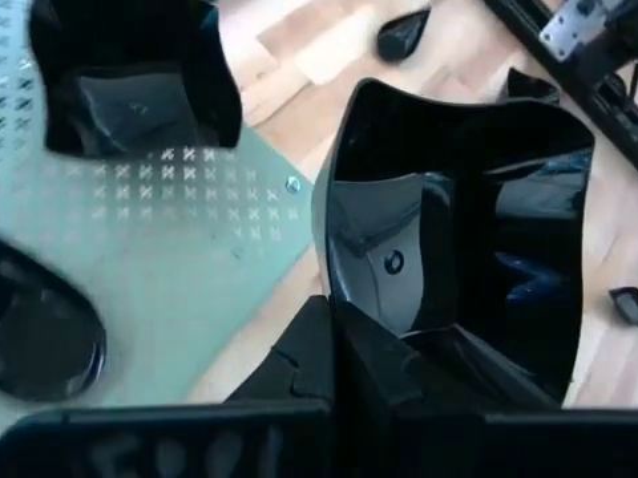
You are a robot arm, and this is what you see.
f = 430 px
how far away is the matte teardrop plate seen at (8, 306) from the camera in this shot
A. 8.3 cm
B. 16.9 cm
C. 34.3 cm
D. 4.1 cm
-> B
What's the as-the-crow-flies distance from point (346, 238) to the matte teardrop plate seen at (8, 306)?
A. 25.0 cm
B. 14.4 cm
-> B
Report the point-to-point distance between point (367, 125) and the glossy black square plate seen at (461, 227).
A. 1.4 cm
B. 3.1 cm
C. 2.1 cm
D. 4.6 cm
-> D
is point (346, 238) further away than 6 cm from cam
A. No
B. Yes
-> B
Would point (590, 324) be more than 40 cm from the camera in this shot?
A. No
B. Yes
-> B
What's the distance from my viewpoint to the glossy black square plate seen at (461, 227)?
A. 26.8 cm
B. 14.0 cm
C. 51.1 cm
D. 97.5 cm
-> B
